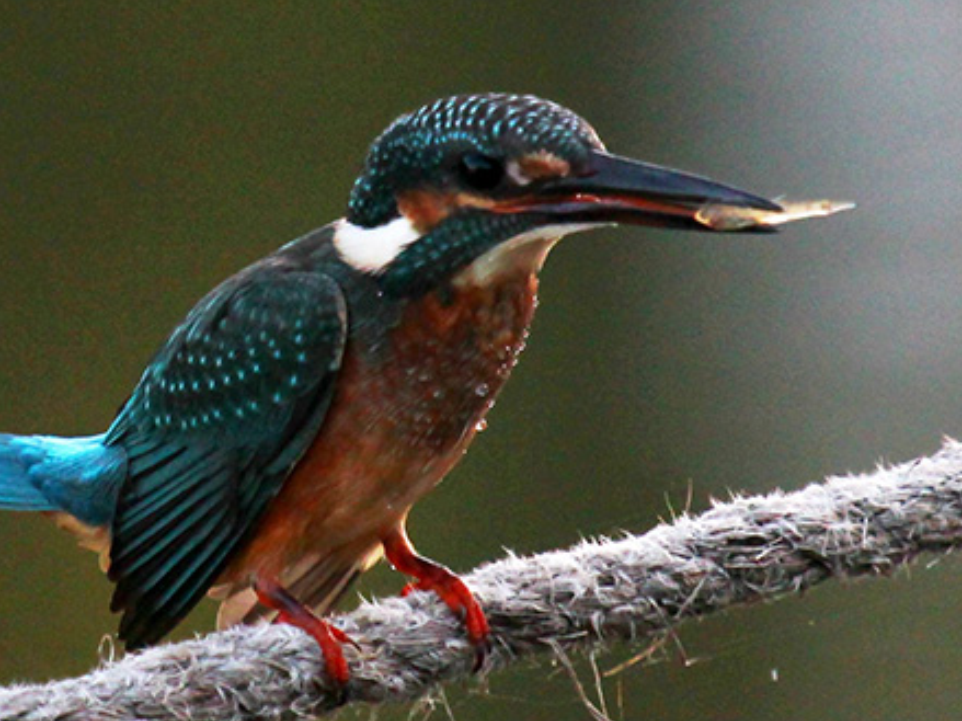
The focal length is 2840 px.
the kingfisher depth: 18 inches
